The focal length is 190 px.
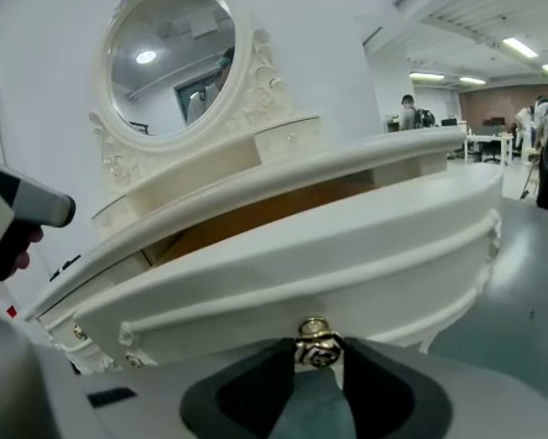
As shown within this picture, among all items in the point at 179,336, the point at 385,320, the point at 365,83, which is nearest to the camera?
the point at 385,320

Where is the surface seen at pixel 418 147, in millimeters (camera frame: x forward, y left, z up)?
(174, -164, 92)

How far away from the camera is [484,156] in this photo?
2688mm

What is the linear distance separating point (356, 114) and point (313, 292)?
681 mm

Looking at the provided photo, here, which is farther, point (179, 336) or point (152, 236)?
point (152, 236)

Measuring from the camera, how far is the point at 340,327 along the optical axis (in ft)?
0.319

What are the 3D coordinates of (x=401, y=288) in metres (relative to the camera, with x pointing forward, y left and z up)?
(0.088, -0.074, -0.040)

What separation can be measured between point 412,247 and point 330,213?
52mm

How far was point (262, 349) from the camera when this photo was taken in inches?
3.32

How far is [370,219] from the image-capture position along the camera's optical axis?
0.288 feet

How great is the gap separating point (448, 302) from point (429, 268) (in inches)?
1.56

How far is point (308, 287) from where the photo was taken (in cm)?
9.5

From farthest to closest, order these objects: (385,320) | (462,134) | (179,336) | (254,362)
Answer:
1. (462,134)
2. (179,336)
3. (385,320)
4. (254,362)

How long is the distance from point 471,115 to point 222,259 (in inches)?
252.70

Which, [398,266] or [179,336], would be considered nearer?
[398,266]

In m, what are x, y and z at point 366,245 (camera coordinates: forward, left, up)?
(0.088, -0.048, -0.013)

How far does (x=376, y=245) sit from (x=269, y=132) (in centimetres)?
42.4

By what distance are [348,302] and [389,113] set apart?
3981mm

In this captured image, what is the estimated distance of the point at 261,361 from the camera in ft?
0.234

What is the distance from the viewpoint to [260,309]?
0.343 feet

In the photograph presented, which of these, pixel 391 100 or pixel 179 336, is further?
pixel 391 100

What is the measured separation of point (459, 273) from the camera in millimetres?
80

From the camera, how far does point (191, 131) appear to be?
539 mm
